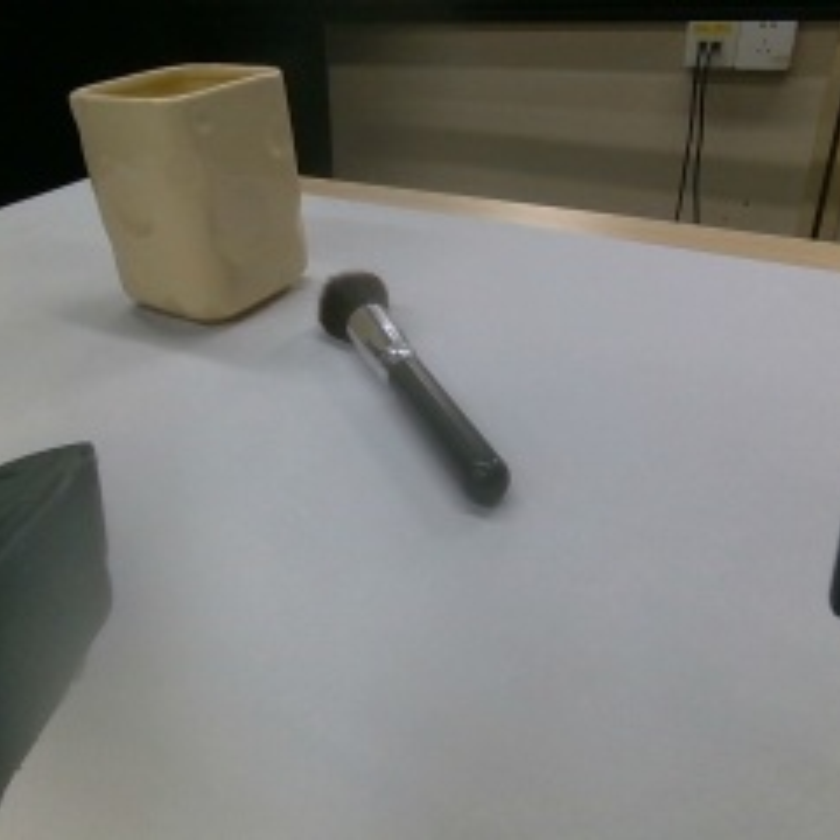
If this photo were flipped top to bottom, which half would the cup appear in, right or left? Left
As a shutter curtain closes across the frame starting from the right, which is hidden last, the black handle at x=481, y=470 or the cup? The cup
